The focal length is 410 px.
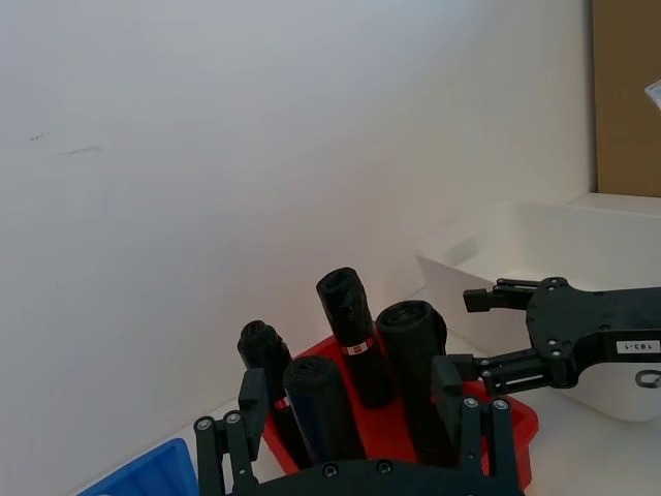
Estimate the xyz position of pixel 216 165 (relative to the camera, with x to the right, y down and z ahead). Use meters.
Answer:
(-0.136, -0.090, 0.478)

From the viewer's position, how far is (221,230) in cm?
49.3

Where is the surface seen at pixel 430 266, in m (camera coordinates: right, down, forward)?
(0.121, 0.030, 0.504)

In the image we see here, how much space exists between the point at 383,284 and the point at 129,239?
35.9 centimetres

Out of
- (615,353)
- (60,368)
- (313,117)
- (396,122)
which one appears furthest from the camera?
(396,122)

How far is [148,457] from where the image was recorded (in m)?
0.379

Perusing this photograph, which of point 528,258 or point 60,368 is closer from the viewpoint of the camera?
point 60,368

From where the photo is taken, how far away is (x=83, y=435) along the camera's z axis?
454 mm

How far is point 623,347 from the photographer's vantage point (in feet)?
0.776

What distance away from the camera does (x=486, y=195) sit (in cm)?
70.5

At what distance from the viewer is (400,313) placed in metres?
0.325

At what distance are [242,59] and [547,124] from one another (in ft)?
1.895

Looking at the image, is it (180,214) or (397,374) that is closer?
(397,374)

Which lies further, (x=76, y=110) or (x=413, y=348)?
(x=76, y=110)

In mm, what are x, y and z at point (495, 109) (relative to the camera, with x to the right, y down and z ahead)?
(273, -223, 678)

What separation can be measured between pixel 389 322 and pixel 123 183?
0.319 meters

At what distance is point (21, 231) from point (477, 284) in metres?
0.466

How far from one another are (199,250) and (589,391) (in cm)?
42.7

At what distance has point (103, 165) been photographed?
423mm

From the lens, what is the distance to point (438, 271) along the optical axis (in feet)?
1.613

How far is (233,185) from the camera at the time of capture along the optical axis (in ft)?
1.611

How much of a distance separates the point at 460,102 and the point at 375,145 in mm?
175

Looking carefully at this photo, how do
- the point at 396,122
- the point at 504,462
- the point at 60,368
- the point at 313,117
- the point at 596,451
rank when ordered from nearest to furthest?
the point at 504,462
the point at 596,451
the point at 60,368
the point at 313,117
the point at 396,122
